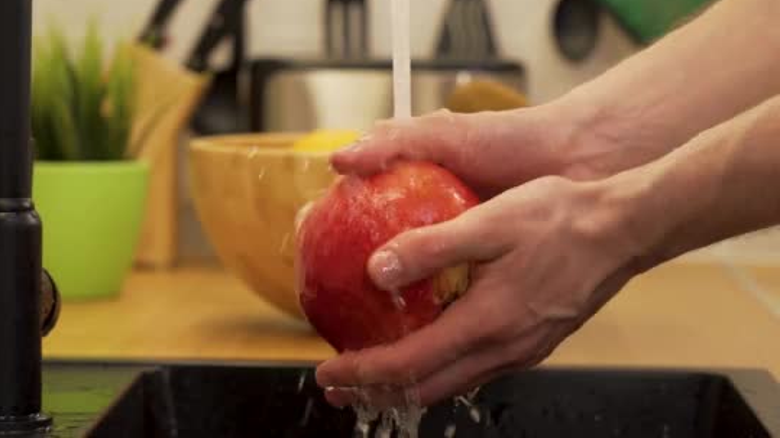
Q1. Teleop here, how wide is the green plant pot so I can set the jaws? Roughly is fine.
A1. 11 centimeters

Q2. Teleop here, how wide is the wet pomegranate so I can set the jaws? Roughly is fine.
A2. 10 centimeters

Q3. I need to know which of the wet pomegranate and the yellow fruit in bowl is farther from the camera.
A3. the yellow fruit in bowl

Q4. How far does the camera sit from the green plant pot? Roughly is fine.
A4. 184 centimeters

